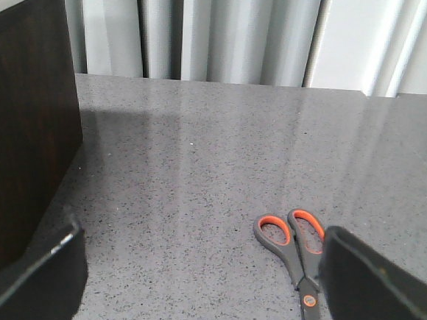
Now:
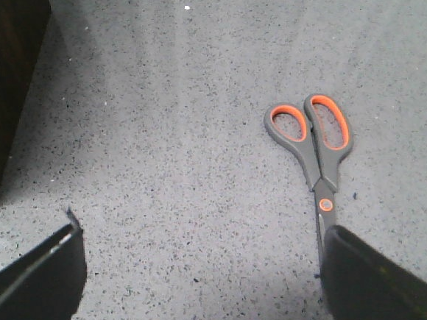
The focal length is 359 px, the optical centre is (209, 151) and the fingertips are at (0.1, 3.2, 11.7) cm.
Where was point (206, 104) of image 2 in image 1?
[203, 213]
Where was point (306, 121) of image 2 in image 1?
[289, 229]
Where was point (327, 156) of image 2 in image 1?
[309, 259]
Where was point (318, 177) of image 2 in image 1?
[302, 276]
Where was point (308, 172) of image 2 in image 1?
[293, 271]
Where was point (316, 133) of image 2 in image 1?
[298, 240]
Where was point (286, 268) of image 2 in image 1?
out of view
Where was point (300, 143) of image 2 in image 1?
[284, 246]
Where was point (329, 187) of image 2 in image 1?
[313, 286]
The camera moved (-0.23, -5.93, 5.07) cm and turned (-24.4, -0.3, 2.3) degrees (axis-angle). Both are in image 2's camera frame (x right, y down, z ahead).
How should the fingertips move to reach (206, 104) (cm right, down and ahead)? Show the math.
In image 1: (203, 213)
Lens distortion: small
With the camera's turn undone = (203, 213) rotated by (24.4, 0.3, -2.3) degrees = (204, 58)
Disparity in y = 58 - 104 = -46 px
Pixels from centre = 58 - 151 = -93 px
Depth = (focal length * move down - pixels from centre * move ahead) / disparity = (359 * (-5.93) - (-93) * 5.07) / (-46) = (-2128.87 - (-471.51)) / (-46) = -1657.36 / (-46) = 36.0 cm
Right of the camera = (x - centre x) * depth / focal length = (206 - 209) * 36.0 / 359 = -0.3 cm
Down from the camera = (y - centre y) * depth / focal length = (104 - 151) * 36.0 / 359 = -4.7 cm
Offset = (right, down, depth) - fingertips = (-0.3, -4.7, 36.0) - (0.1, 3.2, 11.7) = (-0.4, -7.9, 24.3) cm
Between the fingers? no
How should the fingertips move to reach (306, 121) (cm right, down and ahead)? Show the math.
In image 1: (289, 229)
Lens distortion: small
With the camera's turn undone = (289, 229) rotated by (24.4, 0.3, -2.3) degrees = (291, 70)
Disparity in y = 70 - 121 = -51 px
Pixels from centre = 70 - 151 = -81 px
Depth = (focal length * move down - pixels from centre * move ahead) / disparity = (359 * (-5.93) - (-81) * 5.07) / (-51) = (-2128.87 - (-410.67)) / (-51) = -1718.2 / (-51) = 33.7 cm
Right of the camera = (x - centre x) * depth / focal length = (306 - 209) * 33.7 / 359 = 9.1 cm
Down from the camera = (y - centre y) * depth / focal length = (121 - 151) * 33.7 / 359 = -2.8 cm
Offset = (right, down, depth) - fingertips = (9.1, -2.8, 33.7) - (0.1, 3.2, 11.7) = (9.0, -6.0, 22.0) cm
Between the fingers? no
